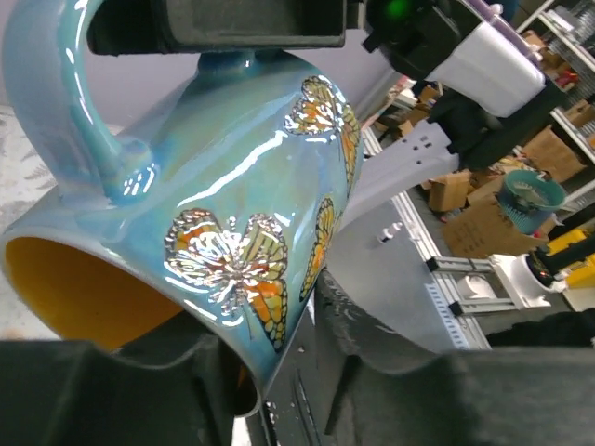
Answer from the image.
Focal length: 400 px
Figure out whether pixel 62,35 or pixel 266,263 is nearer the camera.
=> pixel 62,35
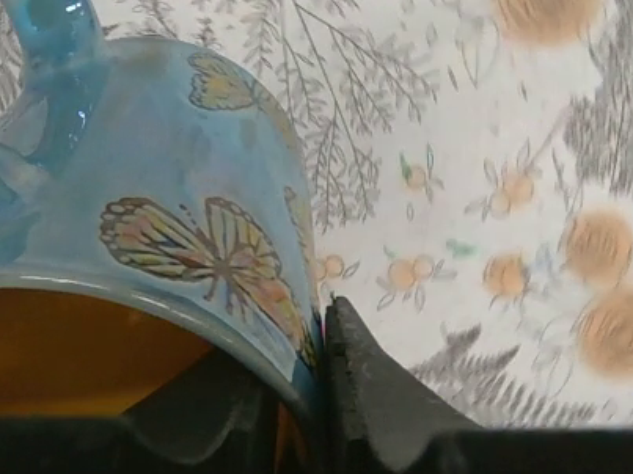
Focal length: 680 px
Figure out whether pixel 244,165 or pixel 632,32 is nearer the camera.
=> pixel 244,165
